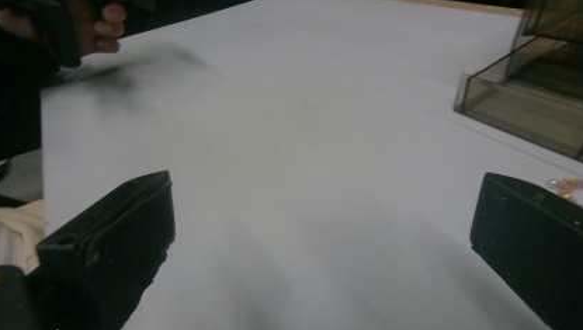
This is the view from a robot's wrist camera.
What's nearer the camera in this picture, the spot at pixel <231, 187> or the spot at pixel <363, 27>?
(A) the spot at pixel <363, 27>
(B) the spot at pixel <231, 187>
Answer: (B) the spot at pixel <231, 187>
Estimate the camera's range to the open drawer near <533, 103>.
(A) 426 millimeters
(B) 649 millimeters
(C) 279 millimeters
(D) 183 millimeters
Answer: (D) 183 millimeters
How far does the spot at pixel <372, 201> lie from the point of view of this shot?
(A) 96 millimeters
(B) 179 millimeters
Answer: (B) 179 millimeters
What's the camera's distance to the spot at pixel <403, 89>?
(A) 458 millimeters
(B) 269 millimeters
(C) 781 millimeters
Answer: (B) 269 millimeters
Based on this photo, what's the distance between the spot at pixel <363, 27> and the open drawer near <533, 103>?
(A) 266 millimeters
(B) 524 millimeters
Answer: (A) 266 millimeters
